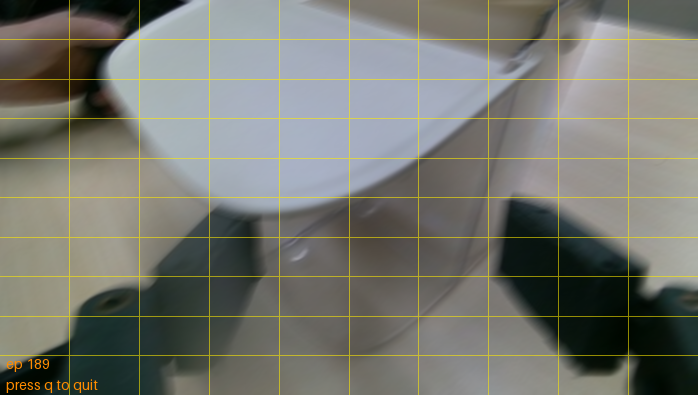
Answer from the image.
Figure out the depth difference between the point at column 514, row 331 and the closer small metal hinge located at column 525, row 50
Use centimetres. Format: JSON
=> {"value_cm": 7.6}
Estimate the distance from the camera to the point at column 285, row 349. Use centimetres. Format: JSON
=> {"value_cm": 17.5}
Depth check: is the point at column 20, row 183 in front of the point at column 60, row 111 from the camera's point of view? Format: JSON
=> {"value": true}
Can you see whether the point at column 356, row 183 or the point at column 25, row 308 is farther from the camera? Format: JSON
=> {"value": "point at column 25, row 308"}
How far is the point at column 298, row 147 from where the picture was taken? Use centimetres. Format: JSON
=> {"value_cm": 8.3}
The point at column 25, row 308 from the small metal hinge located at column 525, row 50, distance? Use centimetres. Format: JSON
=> {"value_cm": 27.6}
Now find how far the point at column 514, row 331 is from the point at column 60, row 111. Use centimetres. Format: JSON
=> {"value_cm": 45.5}
